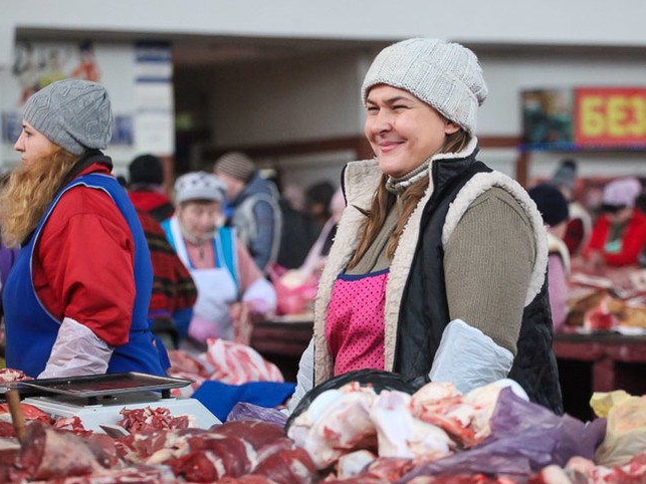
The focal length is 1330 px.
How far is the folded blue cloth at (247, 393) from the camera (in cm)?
448.4
